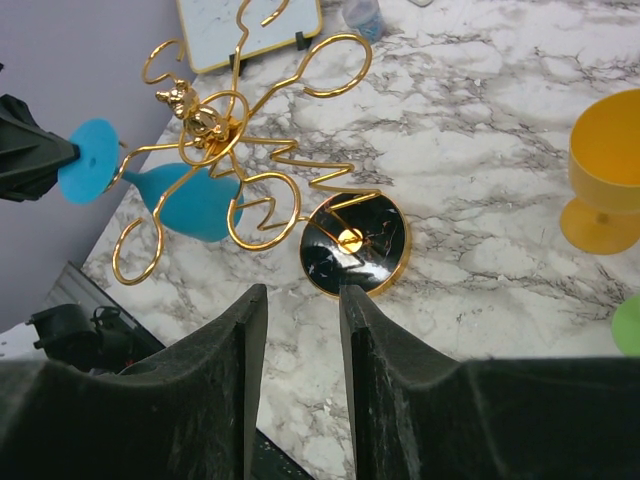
Which is at less depth: point (244, 417) or point (238, 153)?
Options: point (238, 153) | point (244, 417)

point (244, 417)

In the actual world, point (244, 417) is how far from point (198, 343)?
Options: 46 mm | 24 mm

24 mm

Is point (124, 329) out past 450 mm from the camera?
Options: Yes | No

Yes

Point (243, 342) — depth?
Options: 95 mm | 46 mm | 197 mm

95 mm

Point (198, 343) and point (170, 56): which of them is farther from the lens?
Options: point (170, 56) | point (198, 343)

point (170, 56)

